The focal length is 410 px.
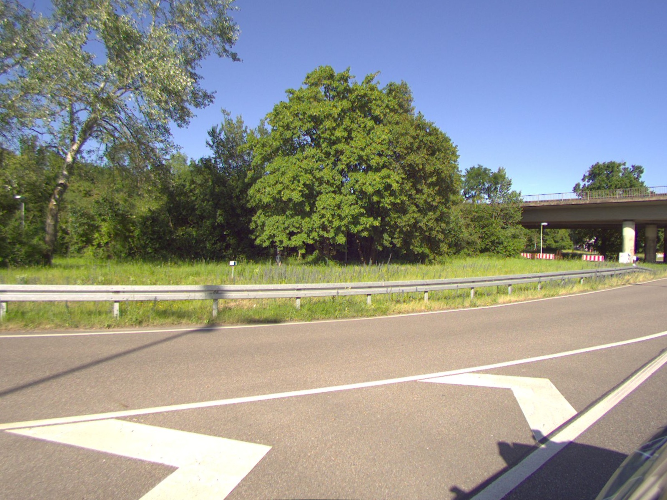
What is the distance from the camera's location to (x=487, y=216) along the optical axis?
47649 millimetres

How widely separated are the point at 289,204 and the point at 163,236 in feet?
47.1

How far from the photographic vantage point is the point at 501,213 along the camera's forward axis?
164 ft

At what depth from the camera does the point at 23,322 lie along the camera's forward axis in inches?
299

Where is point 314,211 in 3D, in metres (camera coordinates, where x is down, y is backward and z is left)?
(-1.93, -21.40, 1.02)

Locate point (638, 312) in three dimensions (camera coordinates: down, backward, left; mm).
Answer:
(1478, -10490, -7433)

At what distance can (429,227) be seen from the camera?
24027 millimetres

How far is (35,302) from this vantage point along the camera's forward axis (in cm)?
948

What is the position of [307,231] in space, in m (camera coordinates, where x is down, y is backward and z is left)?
(-0.89, -20.69, 1.34)

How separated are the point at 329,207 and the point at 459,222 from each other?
2479 cm

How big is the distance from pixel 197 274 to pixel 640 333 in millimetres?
13928

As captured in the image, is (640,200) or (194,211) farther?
(640,200)

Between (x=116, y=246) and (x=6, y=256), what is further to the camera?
(x=116, y=246)

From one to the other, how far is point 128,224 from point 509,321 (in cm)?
2726

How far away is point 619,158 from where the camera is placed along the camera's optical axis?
74904 mm

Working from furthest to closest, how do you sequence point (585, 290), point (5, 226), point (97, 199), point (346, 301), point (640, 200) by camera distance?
point (640, 200)
point (97, 199)
point (5, 226)
point (585, 290)
point (346, 301)

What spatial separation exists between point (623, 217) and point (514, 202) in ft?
54.7

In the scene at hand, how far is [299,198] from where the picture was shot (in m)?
19.4

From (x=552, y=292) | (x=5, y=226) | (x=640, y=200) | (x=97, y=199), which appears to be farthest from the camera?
(x=640, y=200)

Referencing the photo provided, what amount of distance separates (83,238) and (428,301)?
88.8 ft

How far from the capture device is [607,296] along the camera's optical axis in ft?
46.9

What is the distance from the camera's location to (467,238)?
46705mm
